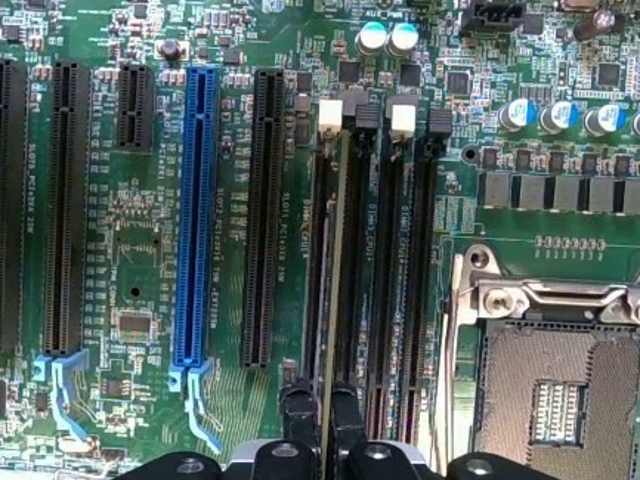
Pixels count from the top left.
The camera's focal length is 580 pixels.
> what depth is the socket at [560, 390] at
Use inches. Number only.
7.4
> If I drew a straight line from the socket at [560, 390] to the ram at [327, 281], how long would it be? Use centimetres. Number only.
8.1
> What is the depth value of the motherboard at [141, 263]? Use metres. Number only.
0.181
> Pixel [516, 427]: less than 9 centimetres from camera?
Nope
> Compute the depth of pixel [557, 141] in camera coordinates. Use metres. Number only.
0.186
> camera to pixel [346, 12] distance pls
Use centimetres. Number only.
18.1
